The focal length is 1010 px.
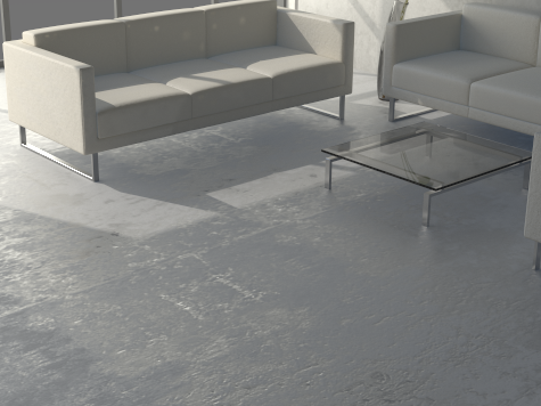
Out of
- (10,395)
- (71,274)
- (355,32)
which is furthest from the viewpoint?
(355,32)

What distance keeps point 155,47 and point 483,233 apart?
2.30 m

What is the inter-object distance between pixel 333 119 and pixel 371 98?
0.56 m

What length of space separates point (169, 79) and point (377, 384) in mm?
2713

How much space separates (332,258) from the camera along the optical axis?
13.9 ft

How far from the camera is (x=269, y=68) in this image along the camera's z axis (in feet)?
18.9

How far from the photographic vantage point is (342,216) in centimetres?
467

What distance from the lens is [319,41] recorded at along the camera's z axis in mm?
6110

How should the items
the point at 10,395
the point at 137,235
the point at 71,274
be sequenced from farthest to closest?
the point at 137,235, the point at 71,274, the point at 10,395

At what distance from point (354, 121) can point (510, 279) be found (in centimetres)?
226

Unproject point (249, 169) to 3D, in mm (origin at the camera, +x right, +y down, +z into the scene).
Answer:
(-107, -176, 5269)

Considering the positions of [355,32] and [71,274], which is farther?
[355,32]

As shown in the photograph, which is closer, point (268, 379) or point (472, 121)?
point (268, 379)

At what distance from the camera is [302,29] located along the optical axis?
6.20 meters

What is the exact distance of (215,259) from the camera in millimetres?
4198

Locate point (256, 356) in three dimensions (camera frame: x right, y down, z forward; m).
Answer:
(-0.05, 0.52, 3.46)

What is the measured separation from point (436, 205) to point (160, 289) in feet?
5.02

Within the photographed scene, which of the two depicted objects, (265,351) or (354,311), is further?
(354,311)

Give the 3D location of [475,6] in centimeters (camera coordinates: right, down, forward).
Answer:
(125, -120, 616)

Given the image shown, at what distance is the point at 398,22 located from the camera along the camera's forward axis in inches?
235

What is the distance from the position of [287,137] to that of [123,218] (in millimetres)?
1479

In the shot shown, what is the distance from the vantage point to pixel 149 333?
142 inches

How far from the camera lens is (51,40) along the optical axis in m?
5.33
